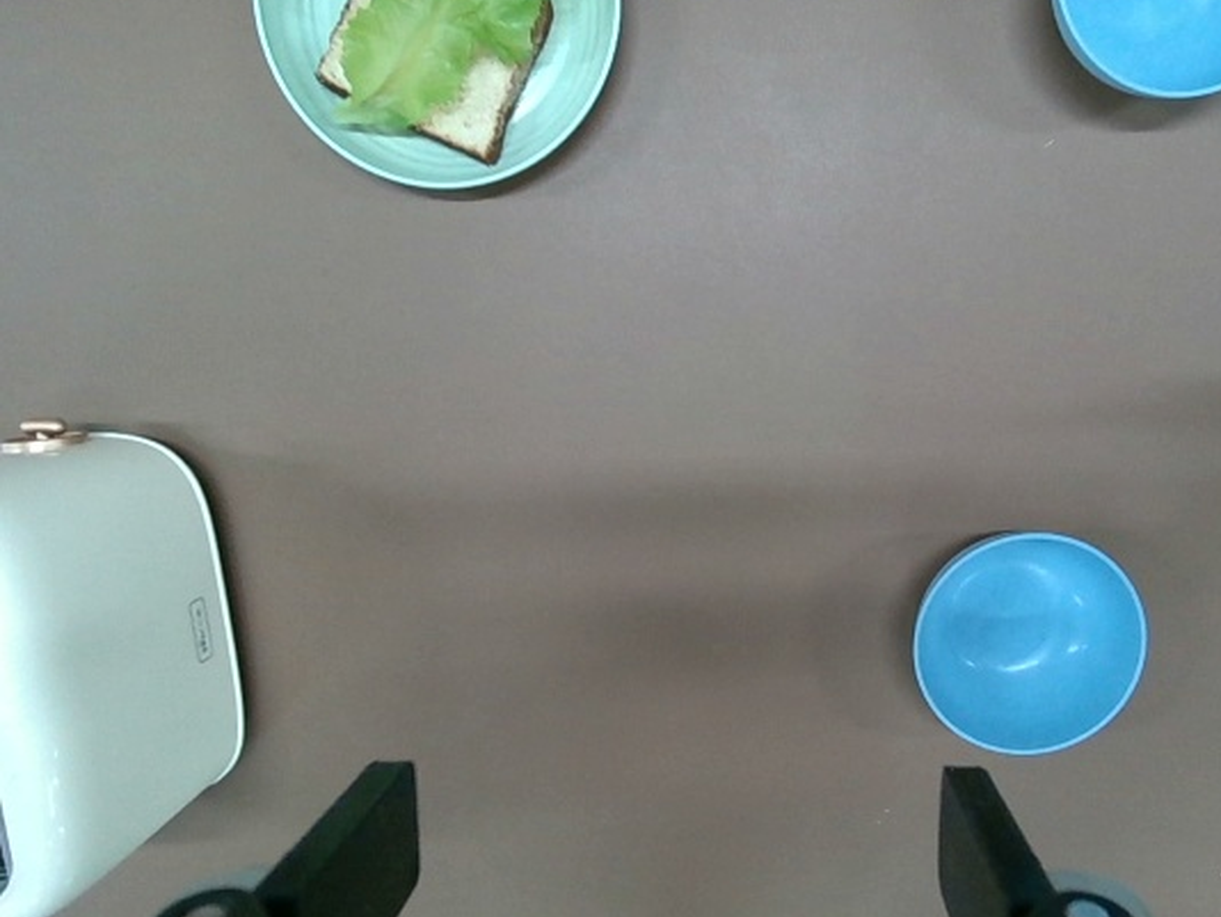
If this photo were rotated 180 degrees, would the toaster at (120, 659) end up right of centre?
yes
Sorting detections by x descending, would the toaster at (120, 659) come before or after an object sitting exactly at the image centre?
after
